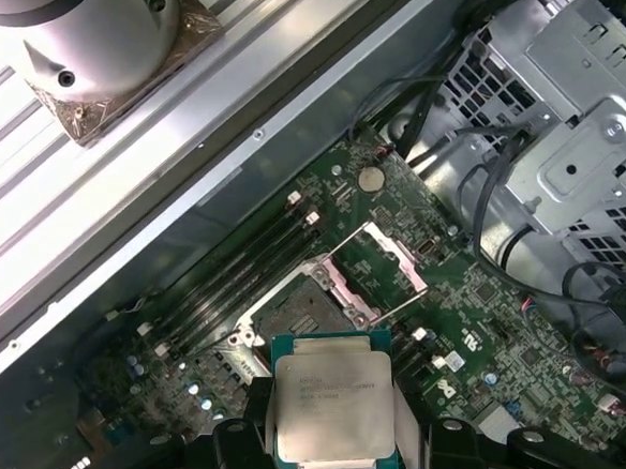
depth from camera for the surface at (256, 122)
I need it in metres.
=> It's 0.18m away.
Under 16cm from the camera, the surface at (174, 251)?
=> No
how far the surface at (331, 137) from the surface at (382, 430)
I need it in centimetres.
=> Approximately 22cm.
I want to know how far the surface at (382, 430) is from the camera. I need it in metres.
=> About 0.15m.
